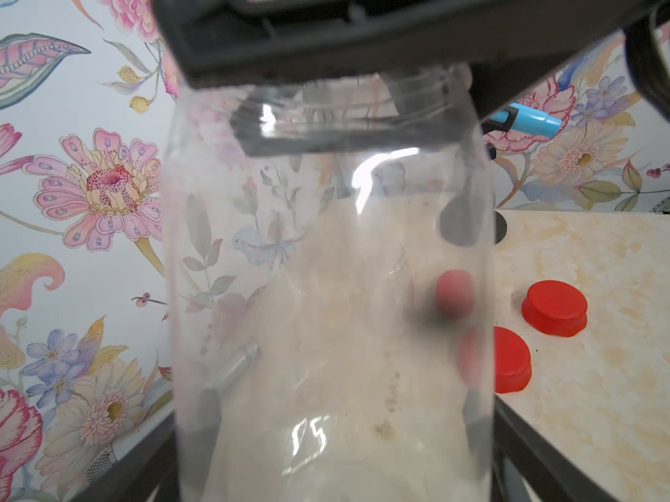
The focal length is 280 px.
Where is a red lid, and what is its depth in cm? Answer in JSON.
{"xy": [553, 307], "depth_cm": 37.0}
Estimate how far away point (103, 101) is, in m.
0.34
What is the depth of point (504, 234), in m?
0.53
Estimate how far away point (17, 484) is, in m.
0.30
